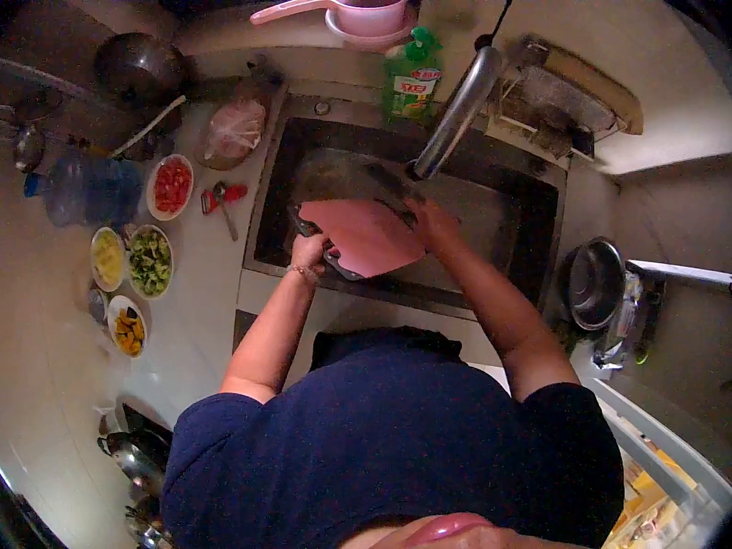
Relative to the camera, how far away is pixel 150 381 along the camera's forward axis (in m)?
0.635

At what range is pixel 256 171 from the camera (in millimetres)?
592

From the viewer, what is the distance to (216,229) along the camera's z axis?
23.95 inches

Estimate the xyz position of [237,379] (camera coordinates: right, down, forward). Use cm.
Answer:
(-17.5, 14.3, 34.0)

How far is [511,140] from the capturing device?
1.529ft

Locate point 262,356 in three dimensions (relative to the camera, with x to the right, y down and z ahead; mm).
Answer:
(-144, 114, 364)

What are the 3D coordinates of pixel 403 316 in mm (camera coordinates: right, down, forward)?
(78, 88, 590)

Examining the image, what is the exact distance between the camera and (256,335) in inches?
15.02

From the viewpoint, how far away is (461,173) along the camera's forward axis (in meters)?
0.641

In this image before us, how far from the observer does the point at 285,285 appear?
0.419 m

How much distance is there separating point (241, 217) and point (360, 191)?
0.323m

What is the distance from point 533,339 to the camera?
0.297m

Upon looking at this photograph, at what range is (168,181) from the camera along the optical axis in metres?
0.561
